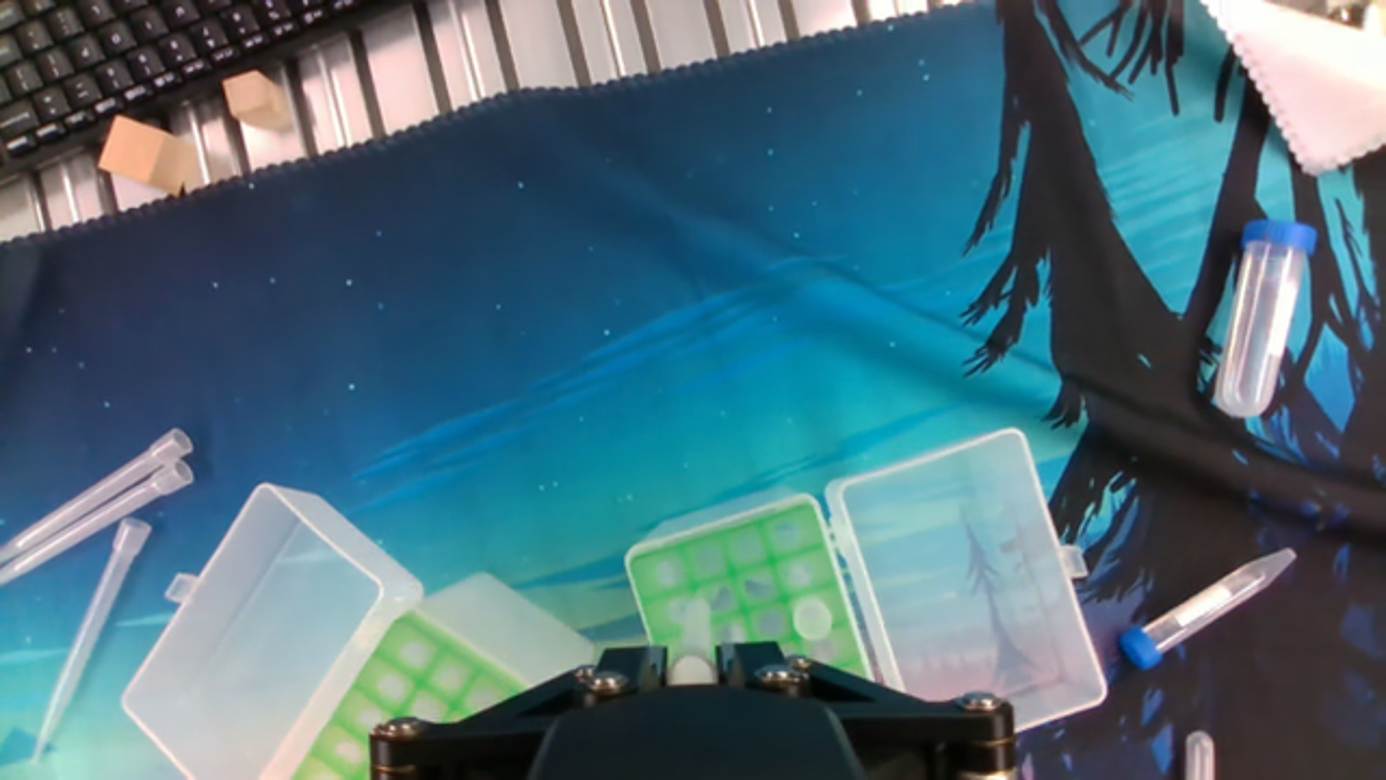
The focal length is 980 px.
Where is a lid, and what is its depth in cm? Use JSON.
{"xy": [295, 599], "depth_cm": 55.1}
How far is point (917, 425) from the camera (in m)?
0.547
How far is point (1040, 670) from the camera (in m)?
0.544
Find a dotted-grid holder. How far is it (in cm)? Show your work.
Location: (752, 562)
Opposite edges: (650, 639), (841, 583)
Size in the image = sqrt((841 - 650)^2 + (639 - 583)^2) = 199 px
True size: about 8.5 cm
Distance from the camera = focal length * true size / size in the image = 980 * 8.5 / 199 = 41.9 cm
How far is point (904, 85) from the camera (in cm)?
55.1
